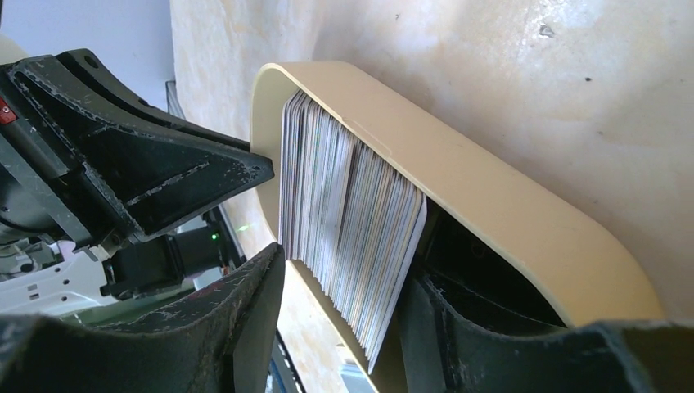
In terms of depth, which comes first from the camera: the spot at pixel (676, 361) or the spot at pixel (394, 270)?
The spot at pixel (676, 361)

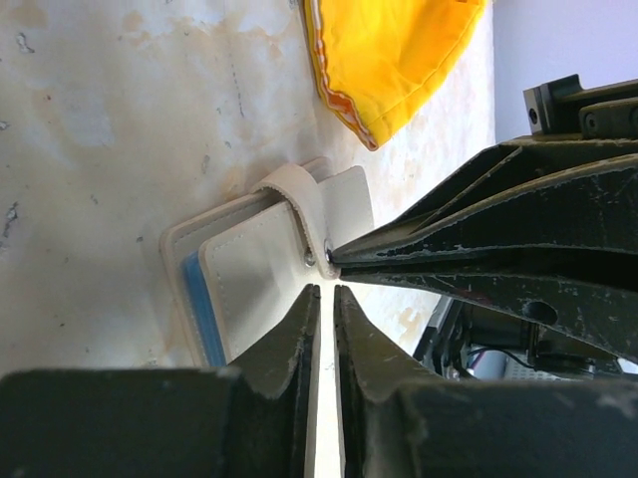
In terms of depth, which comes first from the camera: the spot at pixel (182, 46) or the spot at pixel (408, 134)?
The spot at pixel (182, 46)

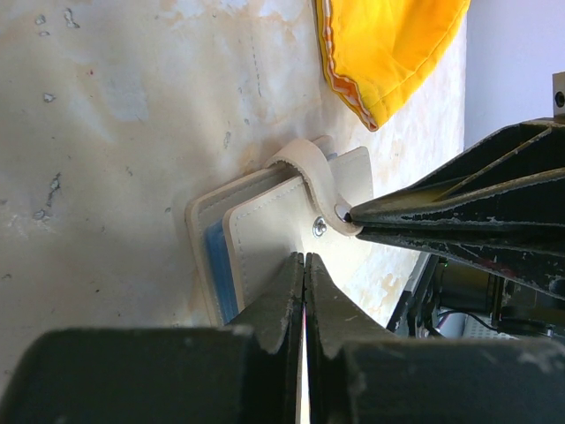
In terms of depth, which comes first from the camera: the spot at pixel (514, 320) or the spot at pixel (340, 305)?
The spot at pixel (340, 305)

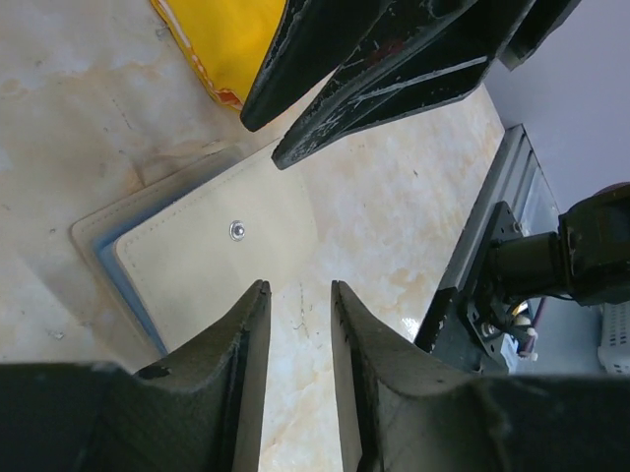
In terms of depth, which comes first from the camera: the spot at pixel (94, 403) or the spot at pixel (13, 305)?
The spot at pixel (94, 403)

